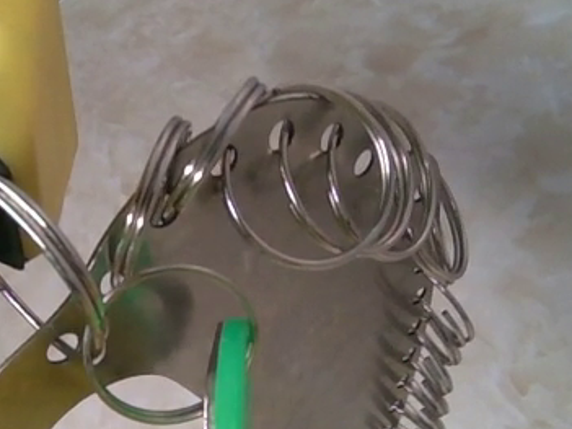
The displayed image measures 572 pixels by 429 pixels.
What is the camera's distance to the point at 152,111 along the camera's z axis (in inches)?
19.79

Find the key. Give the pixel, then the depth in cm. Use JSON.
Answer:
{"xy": [232, 411], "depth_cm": 6.2}

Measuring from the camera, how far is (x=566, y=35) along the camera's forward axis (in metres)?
0.437

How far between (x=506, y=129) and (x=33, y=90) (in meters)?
0.378

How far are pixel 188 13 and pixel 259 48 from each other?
0.096 meters

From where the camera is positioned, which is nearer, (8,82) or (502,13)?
(8,82)

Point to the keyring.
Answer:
(256, 252)

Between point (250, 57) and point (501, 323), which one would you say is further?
point (250, 57)

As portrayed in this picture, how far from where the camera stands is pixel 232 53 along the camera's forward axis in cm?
51.9

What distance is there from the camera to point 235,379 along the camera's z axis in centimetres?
6.4

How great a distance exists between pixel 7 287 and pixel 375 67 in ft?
0.967

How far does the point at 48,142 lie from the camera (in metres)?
0.065

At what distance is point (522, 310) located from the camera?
0.331 meters

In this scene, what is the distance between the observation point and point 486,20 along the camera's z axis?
1.525ft

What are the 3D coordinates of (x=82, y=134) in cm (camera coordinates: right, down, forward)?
(-16.4, -6.4, 51.0)

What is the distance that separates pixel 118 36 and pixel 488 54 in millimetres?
317

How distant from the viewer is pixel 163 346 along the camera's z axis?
117 millimetres

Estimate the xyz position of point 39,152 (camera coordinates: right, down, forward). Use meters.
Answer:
(-0.024, -0.006, 0.062)

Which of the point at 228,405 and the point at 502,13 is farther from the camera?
the point at 502,13
